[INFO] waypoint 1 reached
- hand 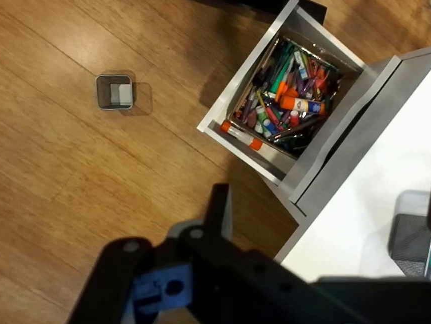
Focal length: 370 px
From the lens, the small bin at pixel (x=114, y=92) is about 116.1 cm away.
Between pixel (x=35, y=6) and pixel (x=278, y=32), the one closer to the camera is pixel (x=278, y=32).
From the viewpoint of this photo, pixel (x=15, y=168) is 120.5 cm away.
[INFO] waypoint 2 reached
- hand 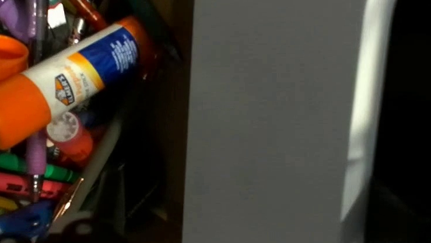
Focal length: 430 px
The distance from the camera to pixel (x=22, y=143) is 22.1 cm.
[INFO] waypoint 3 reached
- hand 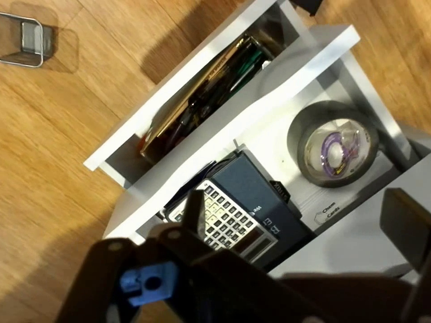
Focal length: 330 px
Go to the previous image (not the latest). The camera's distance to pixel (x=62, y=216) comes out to 22.5 cm.
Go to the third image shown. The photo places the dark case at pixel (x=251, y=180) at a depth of 41.0 cm.
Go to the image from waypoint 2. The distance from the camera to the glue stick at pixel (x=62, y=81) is 19.5 cm.
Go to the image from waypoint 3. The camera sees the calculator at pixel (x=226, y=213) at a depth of 41.2 cm.
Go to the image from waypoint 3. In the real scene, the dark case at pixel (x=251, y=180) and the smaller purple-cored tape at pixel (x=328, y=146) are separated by 10.0 cm, point to point.
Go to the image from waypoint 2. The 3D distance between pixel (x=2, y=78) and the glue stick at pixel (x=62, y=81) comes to 3.0 cm.
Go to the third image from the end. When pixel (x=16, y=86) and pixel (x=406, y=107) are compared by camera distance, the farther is pixel (x=16, y=86).
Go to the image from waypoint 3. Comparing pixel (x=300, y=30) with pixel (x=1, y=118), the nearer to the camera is pixel (x=300, y=30).
